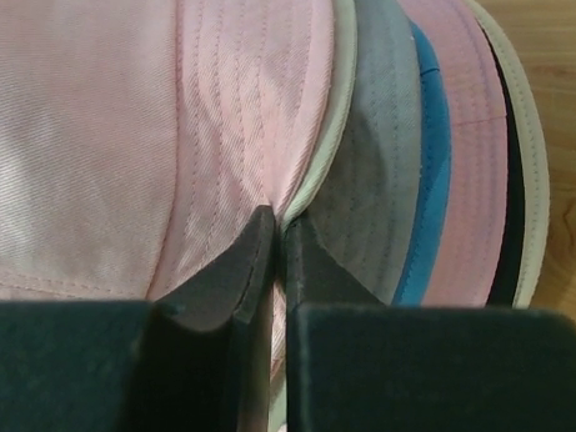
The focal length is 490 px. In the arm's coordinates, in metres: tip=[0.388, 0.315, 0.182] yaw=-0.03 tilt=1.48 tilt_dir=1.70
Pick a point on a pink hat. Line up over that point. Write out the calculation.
Pink hat: pixel (114, 98)
Spot straight below the gripper: (285, 220)
Error right in the picture ≈ -0.004 m
Error up in the picture ≈ 0.028 m
Picture right, in the arm's axes = (cos(yaw), sin(yaw)) = (cos(-0.03), sin(-0.03)) = (1.000, -0.030)
Picture up, in the arm's axes = (-sin(yaw), cos(yaw)) = (0.030, 1.000)
Move = error right × picture right + error up × picture up = -0.004 × (1.000, -0.030) + 0.028 × (0.030, 1.000) = (-0.003, 0.028) m
New position = tip + move = (0.388, 0.315) + (-0.003, 0.028) = (0.385, 0.343) m
Length of the move = √((-0.003)² + 0.028²) = 0.028 m
Lined up before the move (within 0.02 m)? 0.028 ≥ 0.02, so no
